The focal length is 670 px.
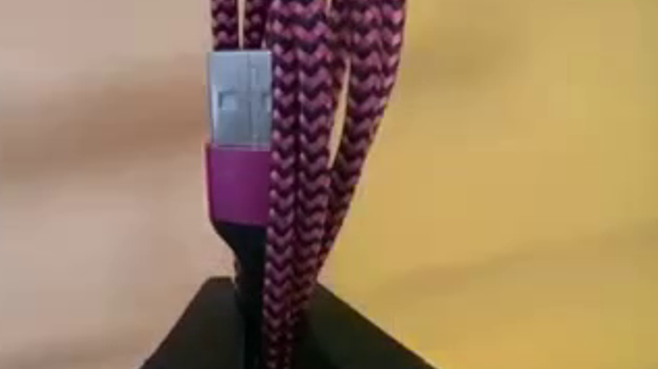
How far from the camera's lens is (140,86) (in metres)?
0.235

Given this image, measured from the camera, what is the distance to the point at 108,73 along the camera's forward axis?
0.759 feet

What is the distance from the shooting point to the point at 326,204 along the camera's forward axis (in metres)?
0.087

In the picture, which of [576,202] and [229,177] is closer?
[229,177]

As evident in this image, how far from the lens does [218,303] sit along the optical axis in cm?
9.3

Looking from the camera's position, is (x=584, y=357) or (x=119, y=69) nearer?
(x=119, y=69)

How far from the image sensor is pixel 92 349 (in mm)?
244

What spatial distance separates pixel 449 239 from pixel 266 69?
21.3 cm

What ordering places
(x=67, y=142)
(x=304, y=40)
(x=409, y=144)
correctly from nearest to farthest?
(x=304, y=40) → (x=67, y=142) → (x=409, y=144)

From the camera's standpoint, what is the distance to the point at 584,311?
31.3cm

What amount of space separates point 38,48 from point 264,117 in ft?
0.562

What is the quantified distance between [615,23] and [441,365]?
15.7 centimetres

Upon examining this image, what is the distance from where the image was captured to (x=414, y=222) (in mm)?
279

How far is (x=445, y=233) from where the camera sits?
28.5cm

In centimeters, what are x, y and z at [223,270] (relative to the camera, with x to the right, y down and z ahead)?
(-4.1, 3.3, 25.6)

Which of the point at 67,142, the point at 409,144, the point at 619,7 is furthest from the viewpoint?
the point at 619,7

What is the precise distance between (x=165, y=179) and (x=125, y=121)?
0.085 feet

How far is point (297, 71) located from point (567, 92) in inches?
9.29

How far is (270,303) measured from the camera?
0.289ft

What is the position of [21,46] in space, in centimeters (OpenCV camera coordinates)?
(-10.7, -4.8, 22.0)

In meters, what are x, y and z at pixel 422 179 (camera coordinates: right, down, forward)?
(0.035, -0.002, 0.278)

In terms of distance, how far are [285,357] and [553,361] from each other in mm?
249

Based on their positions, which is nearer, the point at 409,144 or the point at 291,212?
the point at 291,212
